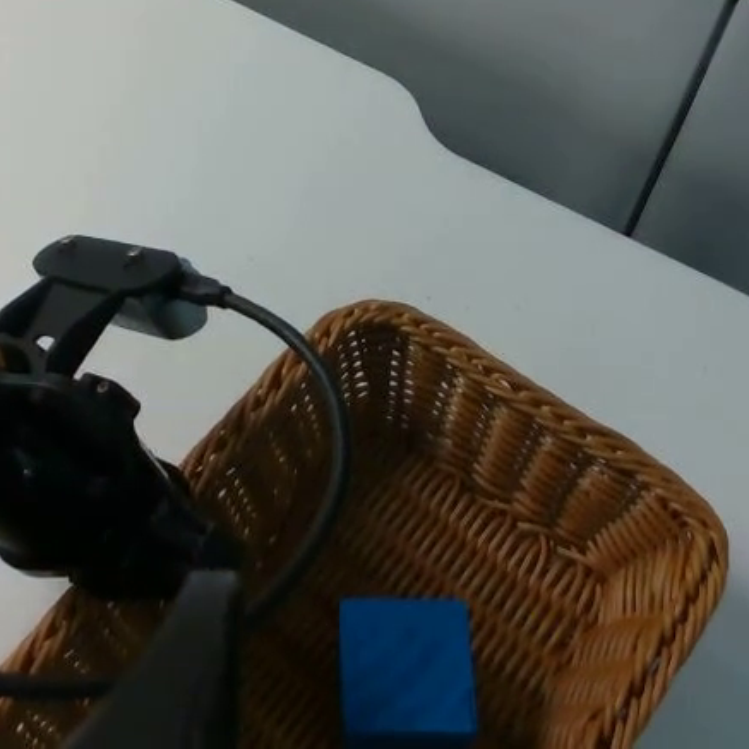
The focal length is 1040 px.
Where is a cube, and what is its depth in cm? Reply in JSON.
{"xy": [408, 669], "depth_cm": 36.6}
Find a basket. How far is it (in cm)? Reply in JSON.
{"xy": [628, 511], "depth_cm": 41.3}
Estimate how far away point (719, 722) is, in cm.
42.3
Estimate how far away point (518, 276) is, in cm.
52.6
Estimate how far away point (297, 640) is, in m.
0.43
